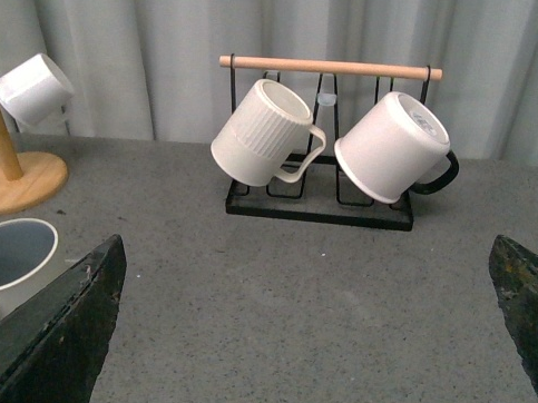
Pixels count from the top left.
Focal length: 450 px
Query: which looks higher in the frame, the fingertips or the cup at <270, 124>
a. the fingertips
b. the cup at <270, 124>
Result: b.
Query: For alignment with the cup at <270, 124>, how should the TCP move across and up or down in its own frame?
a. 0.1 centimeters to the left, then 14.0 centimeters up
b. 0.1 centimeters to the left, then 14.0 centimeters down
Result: b.
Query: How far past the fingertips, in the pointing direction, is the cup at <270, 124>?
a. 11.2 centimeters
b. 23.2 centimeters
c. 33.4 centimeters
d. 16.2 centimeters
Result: c.
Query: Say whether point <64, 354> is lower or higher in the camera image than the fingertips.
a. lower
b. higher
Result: a.
